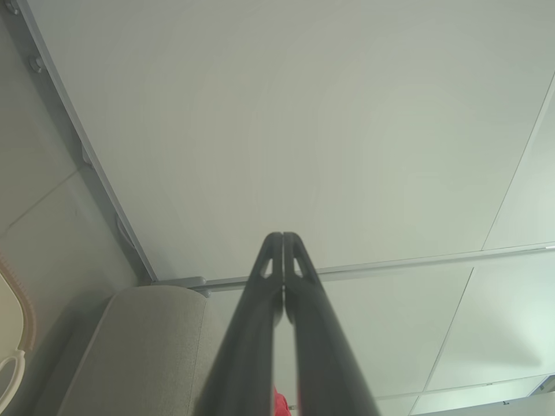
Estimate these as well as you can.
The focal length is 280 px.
depth from camera for point (82, 97)
[A] 36.7 cm
[B] 113.0 cm
[C] 64.4 cm
[D] 20.9 cm
-> [C] 64.4 cm
What's farther from the viewpoint: point (248, 93) or point (370, 354)?
[A] point (370, 354)
[B] point (248, 93)
-> [A] point (370, 354)
So how far away from us is point (467, 60) in this picture?
[A] 119.4 cm
[B] 60.4 cm
[C] 84.9 cm
-> [B] 60.4 cm
i need the depth for point (313, 181)
[A] 78.6 cm
[B] 116.4 cm
-> [A] 78.6 cm
What's the z-distance of point (467, 141) from the camera?
[A] 262.1 cm
[B] 137.1 cm
[C] 71.7 cm
-> [C] 71.7 cm
